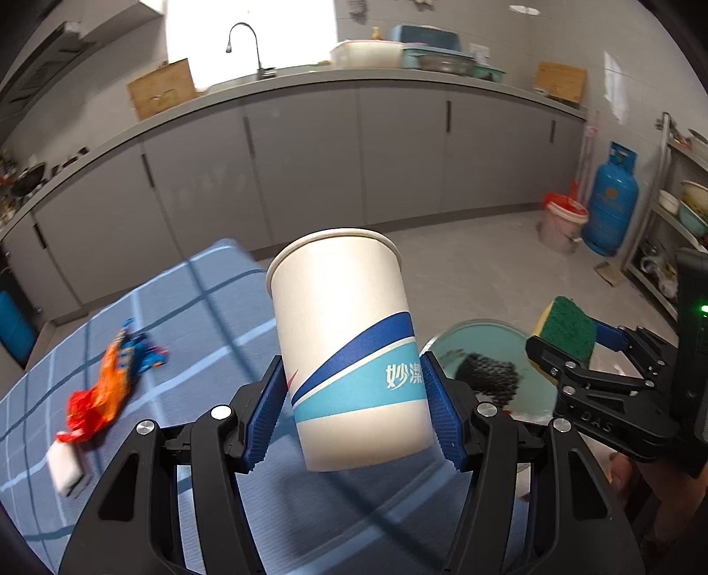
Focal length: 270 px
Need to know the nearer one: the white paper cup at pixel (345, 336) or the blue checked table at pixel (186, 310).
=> white paper cup
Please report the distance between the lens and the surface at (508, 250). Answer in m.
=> 1.17
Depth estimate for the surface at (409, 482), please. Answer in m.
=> 0.15
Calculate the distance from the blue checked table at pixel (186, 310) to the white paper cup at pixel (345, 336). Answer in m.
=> 0.29
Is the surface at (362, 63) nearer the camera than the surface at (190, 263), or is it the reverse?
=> surface at (190, 263)
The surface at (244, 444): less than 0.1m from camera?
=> Yes.
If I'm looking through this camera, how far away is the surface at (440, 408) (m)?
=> 0.08
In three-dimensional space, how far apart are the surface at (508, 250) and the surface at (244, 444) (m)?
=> 1.39
